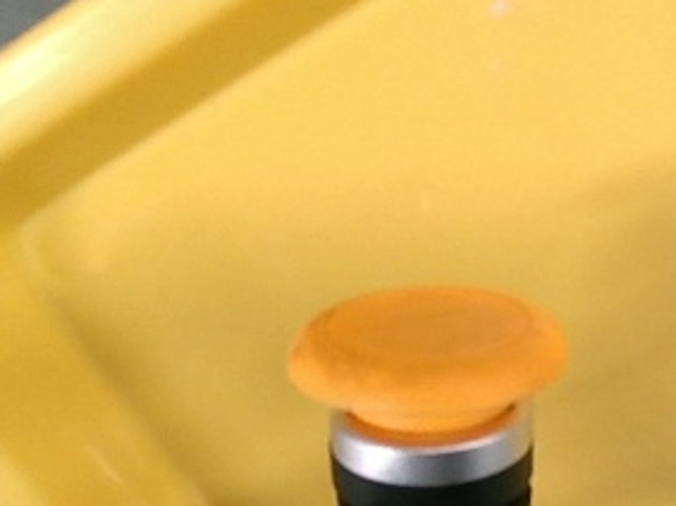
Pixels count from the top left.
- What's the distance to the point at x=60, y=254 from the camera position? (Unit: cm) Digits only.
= 20.8
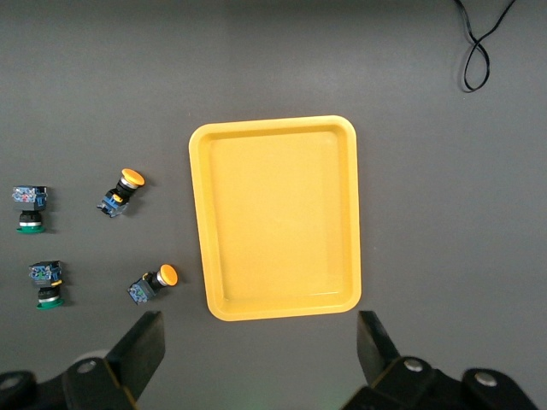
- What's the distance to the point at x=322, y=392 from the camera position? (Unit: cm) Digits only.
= 62.9
